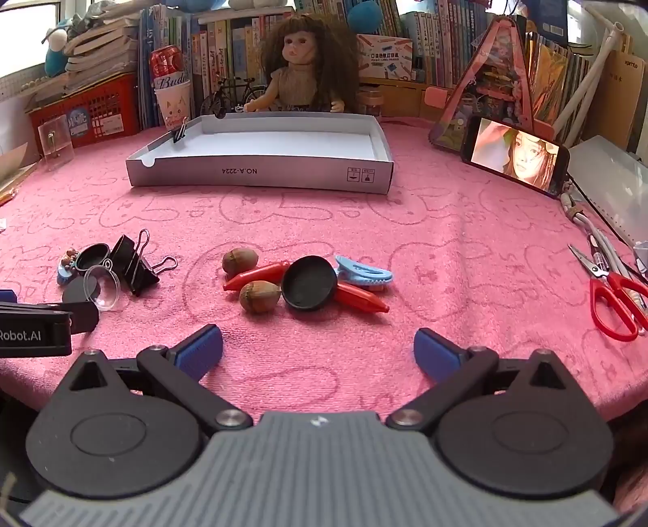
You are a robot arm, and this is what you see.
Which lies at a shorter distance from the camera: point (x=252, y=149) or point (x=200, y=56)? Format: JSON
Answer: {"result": "point (x=252, y=149)"}
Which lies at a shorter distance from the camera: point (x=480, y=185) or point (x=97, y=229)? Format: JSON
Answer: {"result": "point (x=97, y=229)"}
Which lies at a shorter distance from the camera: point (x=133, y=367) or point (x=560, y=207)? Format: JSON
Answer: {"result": "point (x=133, y=367)"}
